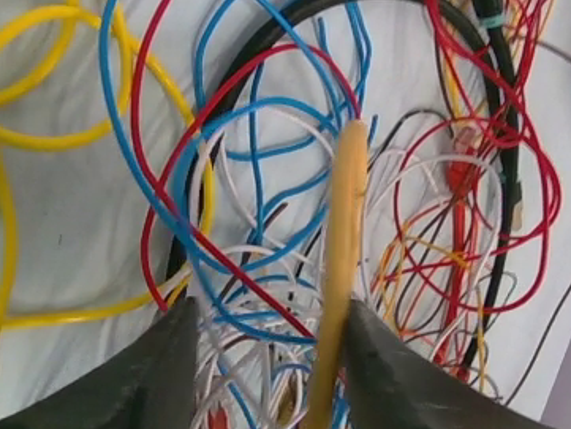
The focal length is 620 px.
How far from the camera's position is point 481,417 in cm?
7.8

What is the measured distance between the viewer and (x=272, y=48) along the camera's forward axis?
0.179m

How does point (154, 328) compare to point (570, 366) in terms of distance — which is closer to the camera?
point (154, 328)

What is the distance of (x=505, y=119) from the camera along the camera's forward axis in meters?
0.331

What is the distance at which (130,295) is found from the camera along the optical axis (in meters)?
0.171

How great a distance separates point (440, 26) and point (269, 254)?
12.2 centimetres

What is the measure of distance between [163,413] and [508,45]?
257 mm

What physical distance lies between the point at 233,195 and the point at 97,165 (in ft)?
0.162

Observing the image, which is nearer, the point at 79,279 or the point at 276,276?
the point at 79,279

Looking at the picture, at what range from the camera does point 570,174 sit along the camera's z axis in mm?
526

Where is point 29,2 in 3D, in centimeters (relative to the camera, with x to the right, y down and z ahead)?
(-5.3, -4.4, 12.9)

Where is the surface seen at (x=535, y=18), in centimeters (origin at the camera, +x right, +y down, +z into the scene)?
(13.5, -10.6, 33.9)

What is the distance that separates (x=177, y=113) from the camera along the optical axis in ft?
0.548

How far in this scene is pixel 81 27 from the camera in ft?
0.458

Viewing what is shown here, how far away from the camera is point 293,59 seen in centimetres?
20.0

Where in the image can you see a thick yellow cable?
(340, 250)

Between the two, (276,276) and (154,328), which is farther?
(276,276)

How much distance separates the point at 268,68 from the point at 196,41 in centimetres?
3.0
